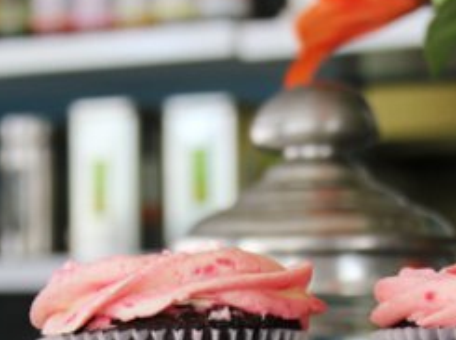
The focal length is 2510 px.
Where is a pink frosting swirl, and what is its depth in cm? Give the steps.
Location: (172, 287)
Endpoints: (34, 301), (309, 279)
Apparent size = sqrt((309 - 34)^2 + (301 - 279)^2) = 276 px
True size ≈ 7.0 cm
Depth = focal length * true size / apparent size = 2510 * 7.0 / 276 = 63.7 cm
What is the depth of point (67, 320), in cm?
64.3
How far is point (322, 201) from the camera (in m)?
0.77
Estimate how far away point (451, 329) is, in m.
0.62
